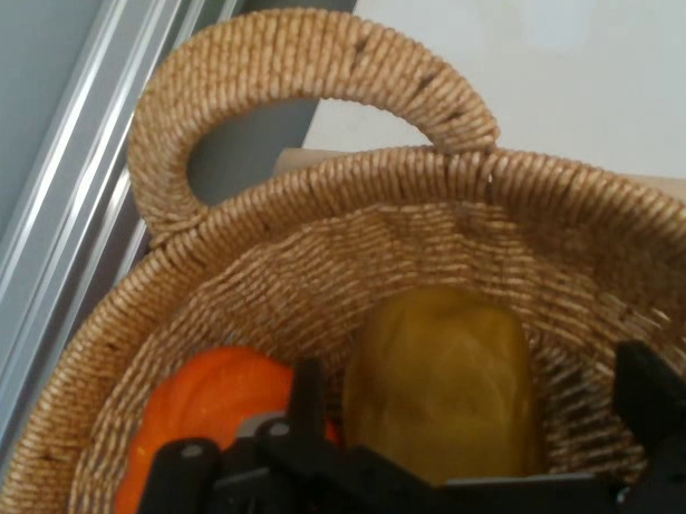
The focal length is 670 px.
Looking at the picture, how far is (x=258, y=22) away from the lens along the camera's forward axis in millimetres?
163

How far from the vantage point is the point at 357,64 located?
0.16m

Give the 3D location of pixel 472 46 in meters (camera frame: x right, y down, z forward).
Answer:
(0.056, -0.092, 0.295)

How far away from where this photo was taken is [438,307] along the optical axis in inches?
7.98

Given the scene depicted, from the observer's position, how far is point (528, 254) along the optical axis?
0.21 m

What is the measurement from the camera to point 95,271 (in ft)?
1.41

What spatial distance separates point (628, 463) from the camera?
0.21 meters

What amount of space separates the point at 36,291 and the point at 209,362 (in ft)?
0.83

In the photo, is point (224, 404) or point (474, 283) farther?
point (474, 283)

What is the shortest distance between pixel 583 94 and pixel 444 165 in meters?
0.12

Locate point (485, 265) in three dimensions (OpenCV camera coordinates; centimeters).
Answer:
(4.7, 0.3, 22.5)

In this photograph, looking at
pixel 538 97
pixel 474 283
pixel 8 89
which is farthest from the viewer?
pixel 8 89

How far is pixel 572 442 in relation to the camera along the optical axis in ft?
0.73

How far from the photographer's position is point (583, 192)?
0.17m

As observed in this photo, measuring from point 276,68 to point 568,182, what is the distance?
7.8 cm

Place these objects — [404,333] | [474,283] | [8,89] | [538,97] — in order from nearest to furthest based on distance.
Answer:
[404,333]
[474,283]
[538,97]
[8,89]

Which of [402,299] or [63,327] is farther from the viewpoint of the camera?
[63,327]

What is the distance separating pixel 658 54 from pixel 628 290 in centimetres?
11.7

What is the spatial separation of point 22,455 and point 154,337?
2.13 inches

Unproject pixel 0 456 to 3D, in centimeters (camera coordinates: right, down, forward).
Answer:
(-20.6, 12.0, 40.9)

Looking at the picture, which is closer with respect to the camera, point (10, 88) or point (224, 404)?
point (224, 404)

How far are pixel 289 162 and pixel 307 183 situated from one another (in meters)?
0.09

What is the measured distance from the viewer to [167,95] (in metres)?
0.17
